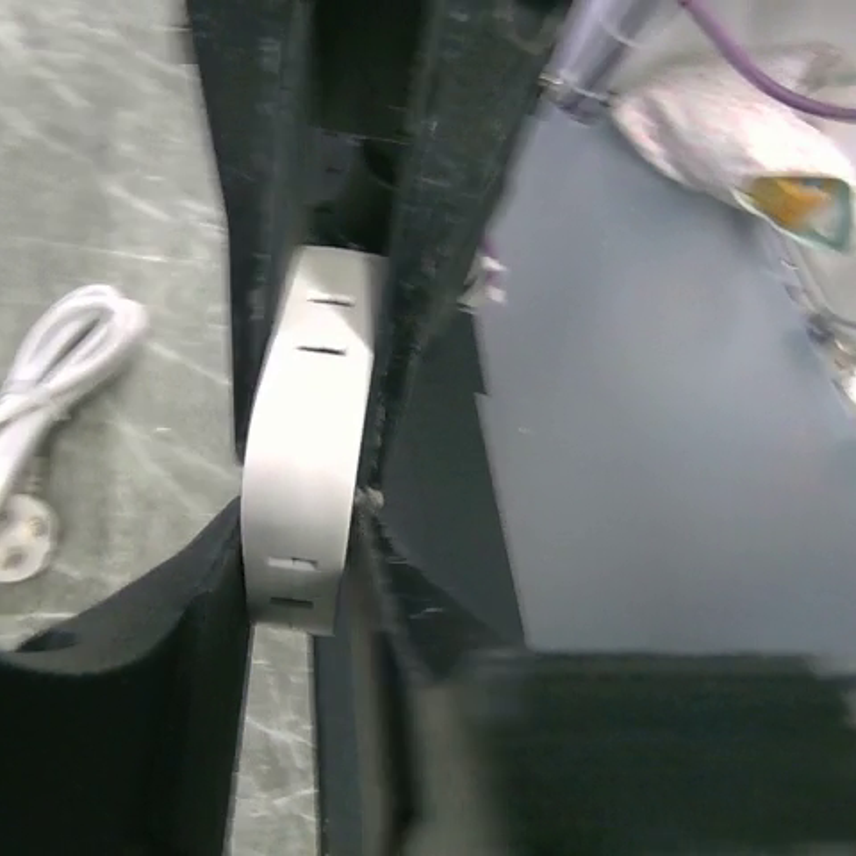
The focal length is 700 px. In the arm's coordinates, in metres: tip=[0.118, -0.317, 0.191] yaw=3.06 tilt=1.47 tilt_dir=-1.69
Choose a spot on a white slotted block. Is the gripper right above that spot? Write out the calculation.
White slotted block: at (309, 464)
Where the gripper would land: (305, 515)
Error right in the image ~ -0.015 m
Error up in the image ~ -0.016 m, after correcting for the viewing angle (in raw pixels, the point is above the landing spot)
Image right, in the arm's axes = (cos(yaw), sin(yaw)) = (cos(3.06), sin(3.06)) = (-0.997, 0.082)
Image up, in the arm's axes = (-sin(yaw), cos(yaw)) = (-0.082, -0.997)
Move = error right * image right + error up * image up = -0.015 * (-0.997, 0.082) + (-0.016) * (-0.082, -0.997) = (0.016, 0.015) m
Target = tip + move = (0.118, -0.317) + (0.016, 0.015) = (0.134, -0.302) m
Distance to move = sqrt(0.016**2 + 0.015**2) = 0.022 m
Lined up (within 0.02 m)? 0.022 >= 0.02, so no
